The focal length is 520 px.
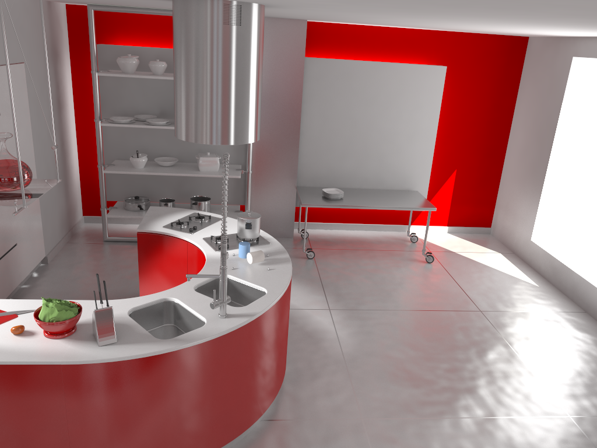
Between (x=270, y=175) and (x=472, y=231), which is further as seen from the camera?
(x=472, y=231)

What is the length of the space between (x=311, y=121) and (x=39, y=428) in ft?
14.7

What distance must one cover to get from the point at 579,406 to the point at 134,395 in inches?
124

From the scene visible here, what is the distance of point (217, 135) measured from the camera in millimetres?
3640

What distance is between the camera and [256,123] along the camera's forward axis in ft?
12.5

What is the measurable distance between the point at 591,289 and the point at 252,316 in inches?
151

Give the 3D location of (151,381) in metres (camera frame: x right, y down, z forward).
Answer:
(-0.75, 0.80, 2.63)

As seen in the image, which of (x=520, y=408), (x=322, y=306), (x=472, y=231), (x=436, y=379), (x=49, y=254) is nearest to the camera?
(x=520, y=408)

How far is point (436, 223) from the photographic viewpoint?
7.12 meters

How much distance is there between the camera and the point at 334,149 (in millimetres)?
6329

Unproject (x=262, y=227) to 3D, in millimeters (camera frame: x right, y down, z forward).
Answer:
(-459, 48, 6515)

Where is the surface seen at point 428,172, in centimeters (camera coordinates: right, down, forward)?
(165, -65, 654)

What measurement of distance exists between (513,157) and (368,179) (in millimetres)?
1921

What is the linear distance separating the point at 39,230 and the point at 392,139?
13.4ft

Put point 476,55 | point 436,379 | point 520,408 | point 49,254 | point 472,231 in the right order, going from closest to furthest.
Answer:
point 520,408, point 436,379, point 49,254, point 476,55, point 472,231

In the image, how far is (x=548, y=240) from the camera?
6.23 m

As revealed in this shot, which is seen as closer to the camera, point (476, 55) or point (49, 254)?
point (49, 254)

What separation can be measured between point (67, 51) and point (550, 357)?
19.3 ft

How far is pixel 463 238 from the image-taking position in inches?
276

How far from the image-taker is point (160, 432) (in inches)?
109

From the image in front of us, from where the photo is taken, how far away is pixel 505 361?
4.26m

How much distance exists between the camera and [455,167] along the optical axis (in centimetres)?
687

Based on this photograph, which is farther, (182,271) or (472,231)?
(472,231)
